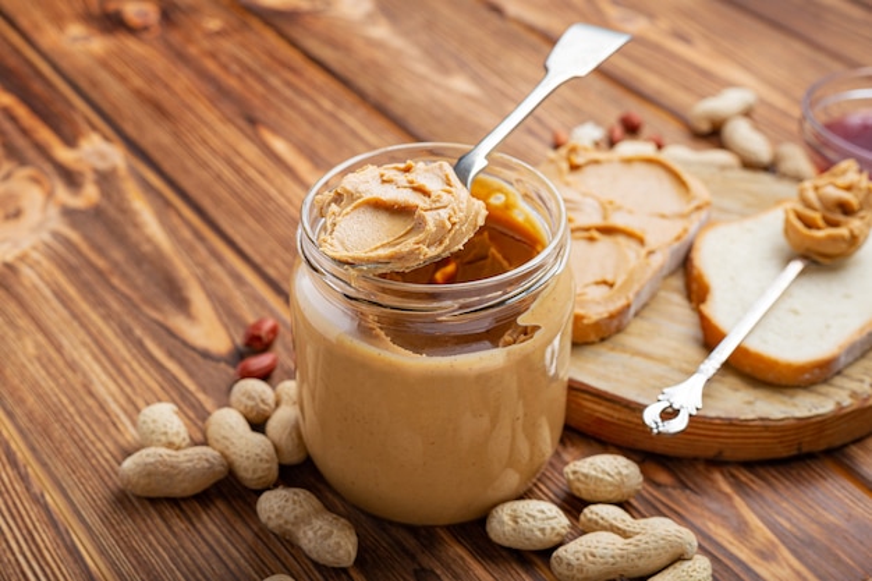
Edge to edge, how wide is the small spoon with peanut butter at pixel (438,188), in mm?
Around 24 millimetres

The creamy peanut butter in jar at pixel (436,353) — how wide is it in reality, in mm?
Around 84 millimetres

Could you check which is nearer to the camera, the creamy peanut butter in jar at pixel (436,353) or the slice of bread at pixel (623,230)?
The creamy peanut butter in jar

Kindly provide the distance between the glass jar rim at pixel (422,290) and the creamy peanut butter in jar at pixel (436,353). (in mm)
Around 22 millimetres

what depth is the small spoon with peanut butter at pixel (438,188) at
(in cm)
Around 47.7 centimetres

